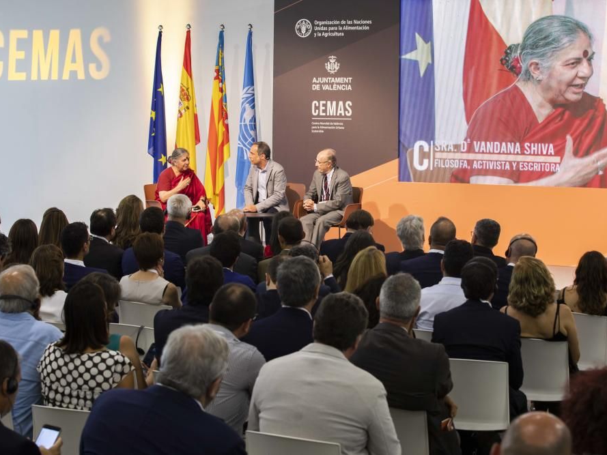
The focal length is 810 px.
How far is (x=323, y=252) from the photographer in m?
6.44

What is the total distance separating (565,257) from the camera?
8.80 m

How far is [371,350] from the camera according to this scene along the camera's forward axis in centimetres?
307

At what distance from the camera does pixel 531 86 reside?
8.67 m

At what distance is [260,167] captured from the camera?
9.02m

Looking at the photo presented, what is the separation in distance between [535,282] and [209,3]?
7.08m

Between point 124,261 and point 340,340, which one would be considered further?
point 124,261

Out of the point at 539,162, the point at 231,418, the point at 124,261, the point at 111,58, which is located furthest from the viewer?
the point at 111,58

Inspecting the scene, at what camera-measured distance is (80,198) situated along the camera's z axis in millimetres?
10603

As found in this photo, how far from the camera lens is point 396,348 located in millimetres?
3051

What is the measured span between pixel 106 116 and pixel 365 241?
6.17m

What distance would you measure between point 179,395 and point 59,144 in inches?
355

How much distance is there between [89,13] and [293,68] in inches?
112

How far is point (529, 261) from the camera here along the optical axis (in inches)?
156

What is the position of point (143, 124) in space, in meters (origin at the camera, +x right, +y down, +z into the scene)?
(-2.03, -1.31, 10.38)

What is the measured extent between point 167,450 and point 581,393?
108 cm

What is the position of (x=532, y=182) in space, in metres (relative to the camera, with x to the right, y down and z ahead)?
(2.49, -0.49, 8.79)

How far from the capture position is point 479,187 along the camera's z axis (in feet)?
29.5

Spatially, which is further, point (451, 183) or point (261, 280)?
point (451, 183)

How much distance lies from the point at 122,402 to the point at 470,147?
721cm

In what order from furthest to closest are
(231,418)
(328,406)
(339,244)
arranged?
(339,244) → (231,418) → (328,406)

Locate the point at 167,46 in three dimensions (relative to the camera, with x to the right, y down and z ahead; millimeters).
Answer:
(-1691, -2252, 10162)
